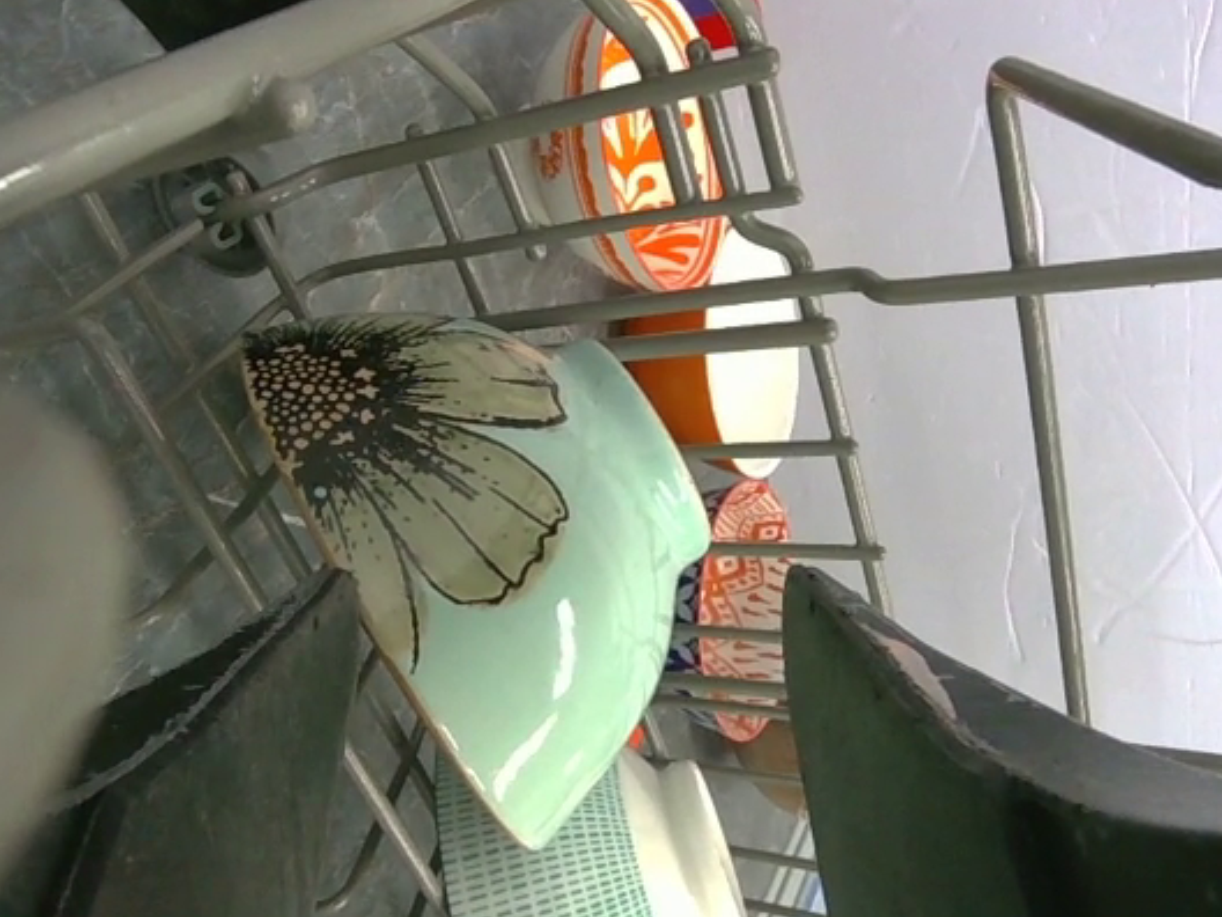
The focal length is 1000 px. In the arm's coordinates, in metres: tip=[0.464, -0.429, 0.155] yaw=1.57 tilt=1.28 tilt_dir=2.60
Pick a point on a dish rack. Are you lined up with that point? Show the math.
Dish rack: pixel (84, 329)
Spot straight below the gripper: (466, 578)
Error right in the image ≈ 0.010 m (as if seen from straight overhead; perspective puts the point's pixel left of the landing spot)
Error up in the image ≈ 0.055 m
Image right, in the arm's axes = (cos(yaw), sin(yaw)) = (cos(1.57), sin(1.57)) = (0.001, 1.000)
Image up, in the arm's axes = (-sin(yaw), cos(yaw)) = (-1.000, 0.001)
Move = error right * image right + error up * image up = 0.010 * (0.001, 1.000) + 0.055 * (-1.000, 0.001) = (-0.055, 0.010) m
Goal = tip + move = (0.464, -0.429) + (-0.055, 0.010) = (0.409, -0.419) m
Length of the move = sqrt((-0.055)^2 + 0.010^2) = 0.056 m
Lined up (within 0.02 m)? 0.056 >= 0.02, so no
